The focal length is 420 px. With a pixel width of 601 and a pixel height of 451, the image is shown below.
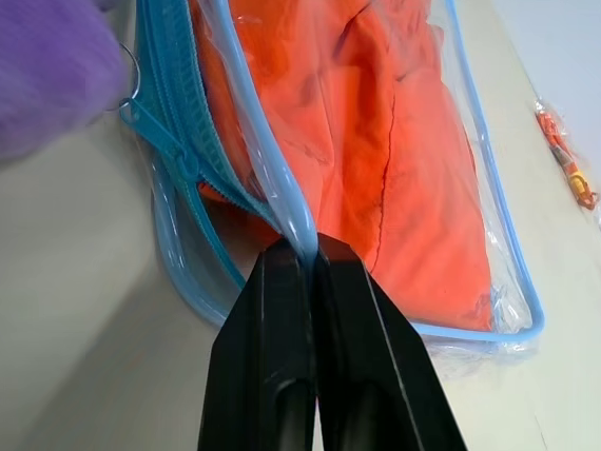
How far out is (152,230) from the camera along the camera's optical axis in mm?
105

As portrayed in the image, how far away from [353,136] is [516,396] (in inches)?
5.51

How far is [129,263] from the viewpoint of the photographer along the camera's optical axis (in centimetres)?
10.0

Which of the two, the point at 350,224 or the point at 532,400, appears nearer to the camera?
the point at 350,224

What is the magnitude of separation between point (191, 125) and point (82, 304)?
49mm

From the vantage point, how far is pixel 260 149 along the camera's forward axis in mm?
94

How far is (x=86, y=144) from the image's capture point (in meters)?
0.10

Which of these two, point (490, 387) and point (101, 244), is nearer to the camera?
point (101, 244)

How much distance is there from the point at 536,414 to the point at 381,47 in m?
0.18

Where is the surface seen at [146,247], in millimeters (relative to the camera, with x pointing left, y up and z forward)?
(39, -6, 103)

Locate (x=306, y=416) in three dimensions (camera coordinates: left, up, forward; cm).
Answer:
(-0.1, -2.9, 6.2)

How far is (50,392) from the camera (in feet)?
0.25

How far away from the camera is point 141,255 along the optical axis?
102mm

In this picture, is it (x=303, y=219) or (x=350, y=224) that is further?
(x=350, y=224)

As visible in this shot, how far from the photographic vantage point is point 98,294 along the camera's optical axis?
88 mm

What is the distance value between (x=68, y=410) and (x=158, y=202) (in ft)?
0.17

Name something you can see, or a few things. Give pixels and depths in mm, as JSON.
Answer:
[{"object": "blue zip", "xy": [167, 142], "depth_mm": 104}]

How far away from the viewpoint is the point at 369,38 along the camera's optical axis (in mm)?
176
